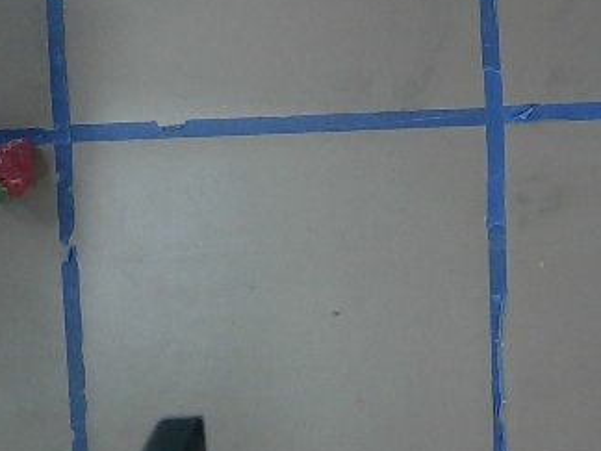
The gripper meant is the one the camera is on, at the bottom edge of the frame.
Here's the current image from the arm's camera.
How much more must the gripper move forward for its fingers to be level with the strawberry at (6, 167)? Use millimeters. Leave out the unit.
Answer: 298
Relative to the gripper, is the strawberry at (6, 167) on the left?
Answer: yep
